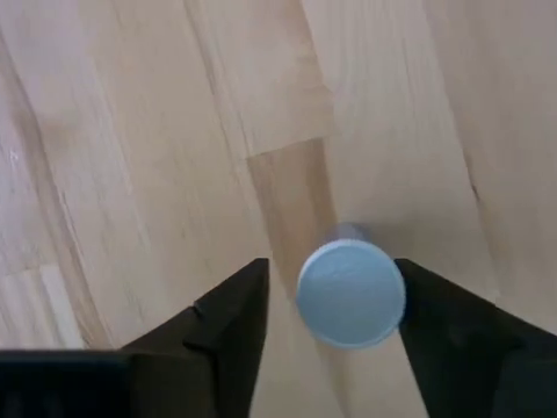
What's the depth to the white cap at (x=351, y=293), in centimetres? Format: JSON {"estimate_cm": 8.7}
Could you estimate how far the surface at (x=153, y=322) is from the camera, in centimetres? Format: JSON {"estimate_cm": 16.7}
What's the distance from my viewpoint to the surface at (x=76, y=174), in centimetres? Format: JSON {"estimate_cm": 16.7}
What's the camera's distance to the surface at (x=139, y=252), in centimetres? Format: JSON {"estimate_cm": 16.6}
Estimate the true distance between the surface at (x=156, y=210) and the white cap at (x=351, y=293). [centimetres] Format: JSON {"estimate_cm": 10.4}
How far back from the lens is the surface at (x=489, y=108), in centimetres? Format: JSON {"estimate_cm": 13.8}
